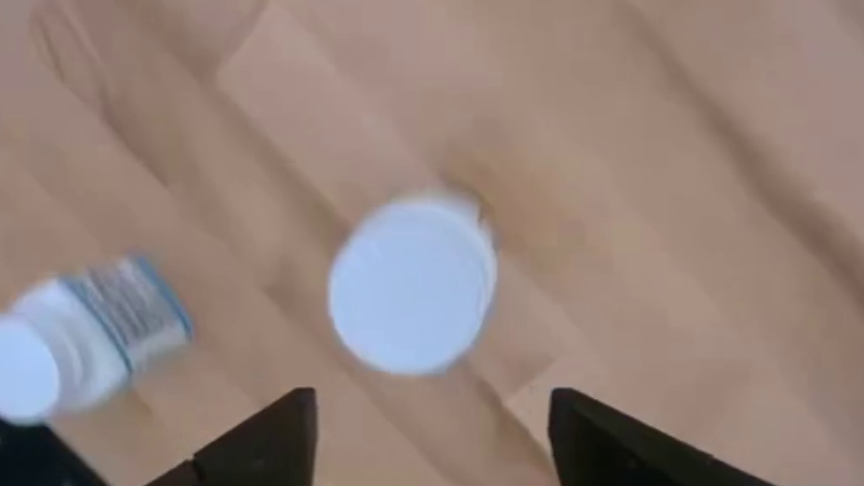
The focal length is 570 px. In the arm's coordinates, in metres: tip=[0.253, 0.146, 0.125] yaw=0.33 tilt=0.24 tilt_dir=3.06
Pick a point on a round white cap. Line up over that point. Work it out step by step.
Round white cap: at (412, 282)
Where the gripper would land: (458, 345)
Gap right in the image ~ -0.013 m
Gap up in the image ~ 0.016 m
Image right, in the arm's axes = (cos(yaw), sin(yaw)) = (cos(0.33), sin(0.33)) = (0.946, 0.324)
Image up, in the arm's axes = (-sin(yaw), cos(yaw)) = (-0.324, 0.946)
Move = gap right * image right + gap up * image up = -0.013 * (0.946, 0.324) + 0.016 * (-0.324, 0.946) = (-0.017, 0.011) m
New position = tip + move = (0.253, 0.146) + (-0.017, 0.011) = (0.236, 0.157) m
Distance to move = sqrt((-0.017)**2 + 0.011**2) = 0.02025 m
Lined up already (within 0.02 m)? 0.02025 >= 0.02, so no
